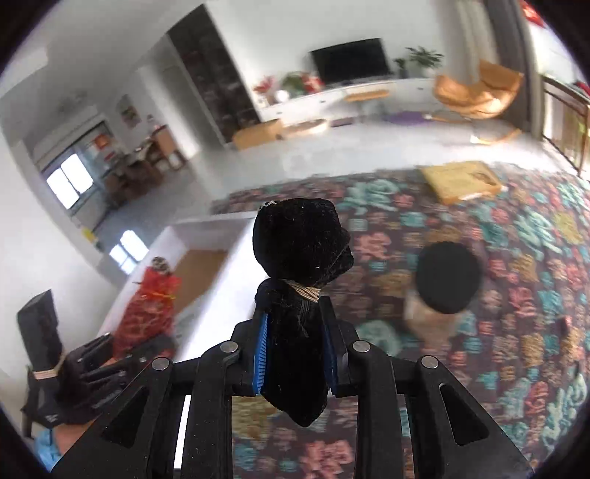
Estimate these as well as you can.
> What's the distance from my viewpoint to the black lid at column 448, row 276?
0.6ft
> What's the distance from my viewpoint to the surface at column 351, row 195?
1.7ft
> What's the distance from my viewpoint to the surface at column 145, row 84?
8.6ft
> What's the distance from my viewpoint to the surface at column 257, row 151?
8.6ft
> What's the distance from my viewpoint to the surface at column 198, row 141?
12.0ft
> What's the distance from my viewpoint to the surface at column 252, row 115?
9.0ft
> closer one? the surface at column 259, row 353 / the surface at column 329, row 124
the surface at column 259, row 353
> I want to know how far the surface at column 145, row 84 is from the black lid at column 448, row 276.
14.9ft
